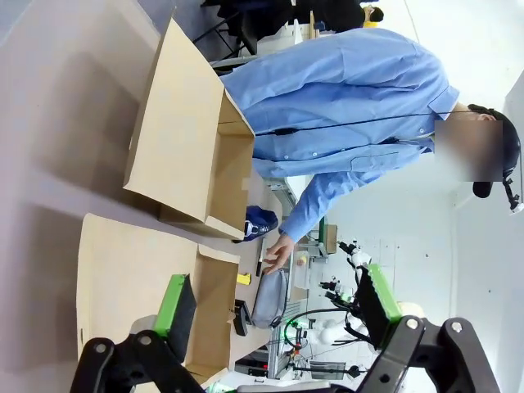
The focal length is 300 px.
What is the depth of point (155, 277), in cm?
32.8
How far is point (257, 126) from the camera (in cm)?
79.8
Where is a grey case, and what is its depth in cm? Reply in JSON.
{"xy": [272, 295], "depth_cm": 98.0}
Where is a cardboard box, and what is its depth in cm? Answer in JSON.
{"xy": [193, 141], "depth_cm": 40.5}
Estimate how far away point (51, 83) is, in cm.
25.6
